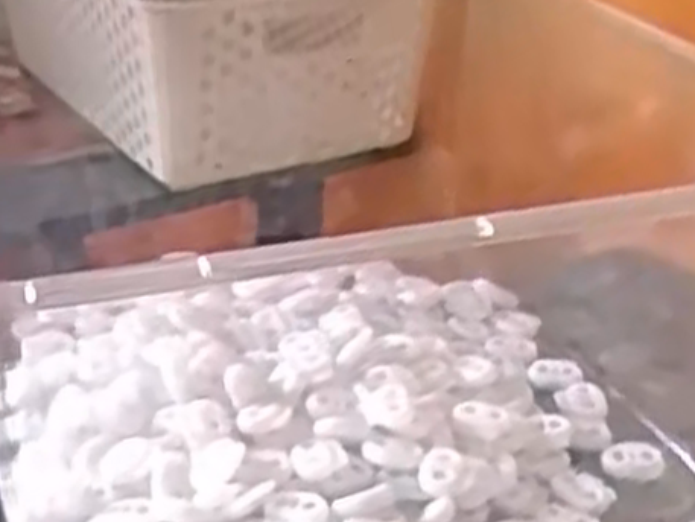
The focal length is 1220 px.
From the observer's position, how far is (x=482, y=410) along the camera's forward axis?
473 millimetres

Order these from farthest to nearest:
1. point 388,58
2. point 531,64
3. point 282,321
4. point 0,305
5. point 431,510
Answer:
point 388,58, point 531,64, point 282,321, point 431,510, point 0,305

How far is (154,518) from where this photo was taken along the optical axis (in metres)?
0.406

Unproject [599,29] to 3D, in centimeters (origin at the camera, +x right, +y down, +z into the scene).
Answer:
(11.8, -10.9, 58.6)

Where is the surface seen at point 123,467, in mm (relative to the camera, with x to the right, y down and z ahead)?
(-79, 73, 426)

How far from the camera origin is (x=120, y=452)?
432 millimetres

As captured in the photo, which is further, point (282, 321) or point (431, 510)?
point (282, 321)

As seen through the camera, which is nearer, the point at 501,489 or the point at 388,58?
the point at 501,489

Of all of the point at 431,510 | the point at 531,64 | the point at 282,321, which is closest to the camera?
the point at 431,510

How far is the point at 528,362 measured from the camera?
53.2 centimetres

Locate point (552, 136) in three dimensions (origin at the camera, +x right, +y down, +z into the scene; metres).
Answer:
(0.103, -0.063, 0.630)

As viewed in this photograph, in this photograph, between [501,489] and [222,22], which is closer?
[501,489]

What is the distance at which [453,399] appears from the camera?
479 millimetres

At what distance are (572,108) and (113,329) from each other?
0.258m

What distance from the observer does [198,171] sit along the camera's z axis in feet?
2.239

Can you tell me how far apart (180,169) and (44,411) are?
0.767 ft

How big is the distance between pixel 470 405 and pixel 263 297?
0.344 feet

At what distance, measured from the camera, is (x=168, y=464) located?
0.430 meters

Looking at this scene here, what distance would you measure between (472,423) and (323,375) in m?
0.059

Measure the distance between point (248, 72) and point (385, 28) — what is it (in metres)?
0.080

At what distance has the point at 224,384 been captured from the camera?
461 millimetres

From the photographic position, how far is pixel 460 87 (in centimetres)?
63.9

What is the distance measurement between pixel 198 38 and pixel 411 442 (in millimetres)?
283
